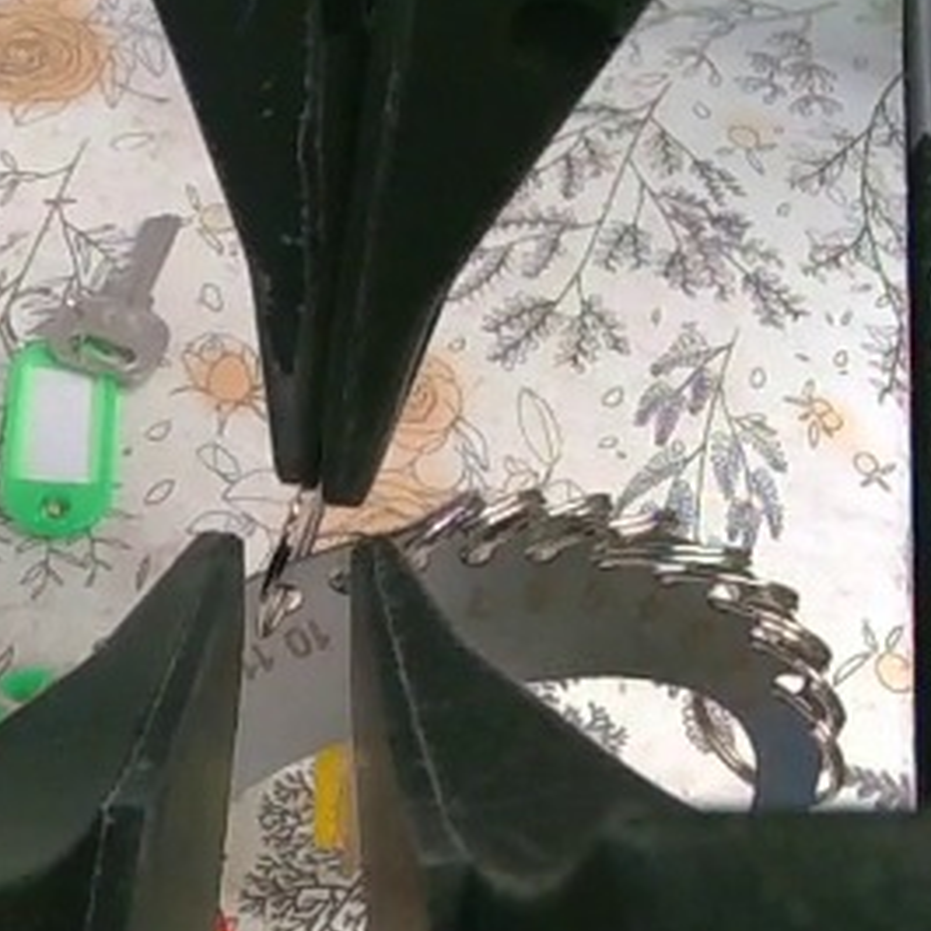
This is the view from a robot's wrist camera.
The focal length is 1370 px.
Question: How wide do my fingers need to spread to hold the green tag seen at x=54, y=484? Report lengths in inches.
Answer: 0.9 inches

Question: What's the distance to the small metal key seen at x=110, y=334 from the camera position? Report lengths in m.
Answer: About 0.295 meters.

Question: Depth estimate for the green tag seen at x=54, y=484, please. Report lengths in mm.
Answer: The depth is 271 millimeters.

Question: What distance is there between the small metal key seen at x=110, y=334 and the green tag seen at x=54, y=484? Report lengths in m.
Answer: 0.040 meters

